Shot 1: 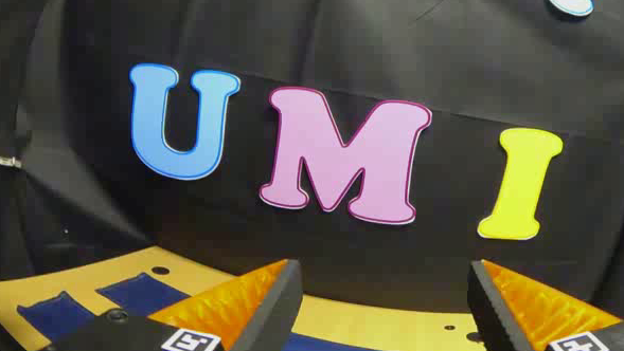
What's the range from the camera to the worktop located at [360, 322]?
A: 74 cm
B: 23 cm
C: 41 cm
A
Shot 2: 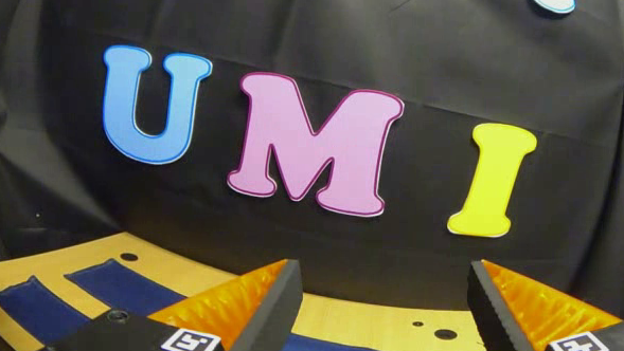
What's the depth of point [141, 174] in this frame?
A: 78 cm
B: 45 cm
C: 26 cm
A
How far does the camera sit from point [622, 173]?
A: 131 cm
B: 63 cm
B
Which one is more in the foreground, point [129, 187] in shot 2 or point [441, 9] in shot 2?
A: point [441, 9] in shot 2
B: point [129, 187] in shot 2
A
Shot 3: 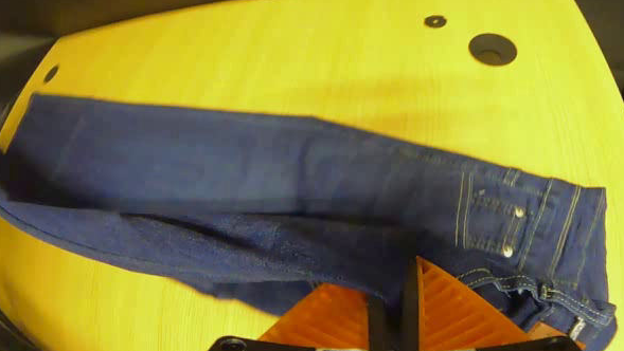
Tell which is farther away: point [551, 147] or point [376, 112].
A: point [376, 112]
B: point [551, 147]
A
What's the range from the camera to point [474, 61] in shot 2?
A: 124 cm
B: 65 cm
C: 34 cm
B
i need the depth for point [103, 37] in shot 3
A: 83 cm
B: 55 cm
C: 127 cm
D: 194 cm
B
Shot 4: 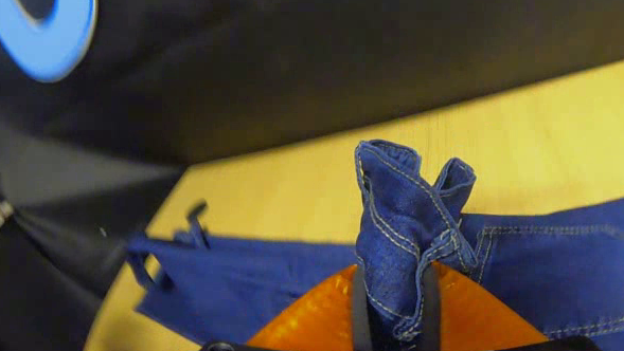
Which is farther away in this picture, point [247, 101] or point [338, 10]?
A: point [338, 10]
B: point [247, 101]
B
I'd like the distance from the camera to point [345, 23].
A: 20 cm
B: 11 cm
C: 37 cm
C
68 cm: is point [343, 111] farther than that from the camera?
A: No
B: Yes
A
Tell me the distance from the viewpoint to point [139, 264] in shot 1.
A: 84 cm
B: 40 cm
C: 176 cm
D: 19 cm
A
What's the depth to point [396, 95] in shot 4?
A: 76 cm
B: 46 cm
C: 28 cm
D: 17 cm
B
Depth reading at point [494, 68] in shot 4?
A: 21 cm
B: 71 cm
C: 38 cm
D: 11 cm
C
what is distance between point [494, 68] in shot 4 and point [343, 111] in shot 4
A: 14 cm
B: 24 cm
B
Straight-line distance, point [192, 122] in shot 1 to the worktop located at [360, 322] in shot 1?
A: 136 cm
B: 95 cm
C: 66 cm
C
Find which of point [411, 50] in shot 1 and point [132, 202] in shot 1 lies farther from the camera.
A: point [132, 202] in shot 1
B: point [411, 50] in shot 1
A
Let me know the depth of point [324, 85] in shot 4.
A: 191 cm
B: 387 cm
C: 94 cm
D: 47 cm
D
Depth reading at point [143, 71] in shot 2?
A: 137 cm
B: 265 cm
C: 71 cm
C
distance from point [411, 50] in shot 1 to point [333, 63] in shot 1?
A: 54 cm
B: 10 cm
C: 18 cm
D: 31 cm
C
